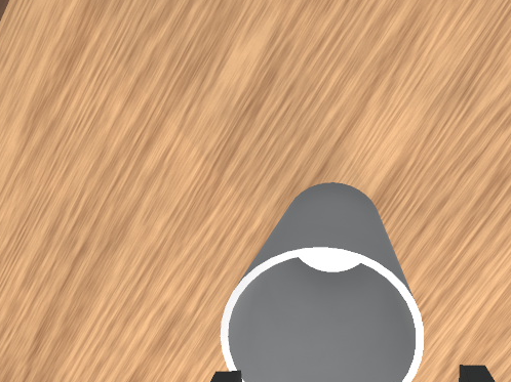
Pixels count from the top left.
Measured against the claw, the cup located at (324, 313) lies left.
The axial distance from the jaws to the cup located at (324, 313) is 4.9 inches.
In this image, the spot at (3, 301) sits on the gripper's left.
